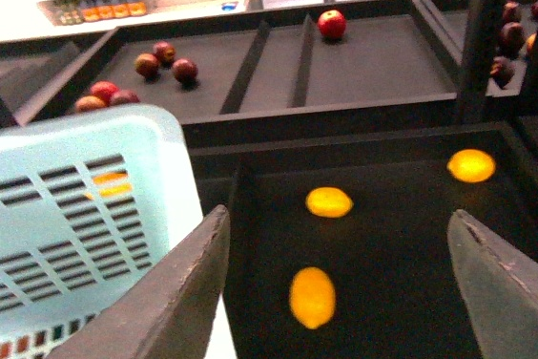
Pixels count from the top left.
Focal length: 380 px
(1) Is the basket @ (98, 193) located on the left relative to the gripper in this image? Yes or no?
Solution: Yes
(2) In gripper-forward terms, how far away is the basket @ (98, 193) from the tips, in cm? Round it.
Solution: 16 centimeters
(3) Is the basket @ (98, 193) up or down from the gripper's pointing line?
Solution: Down
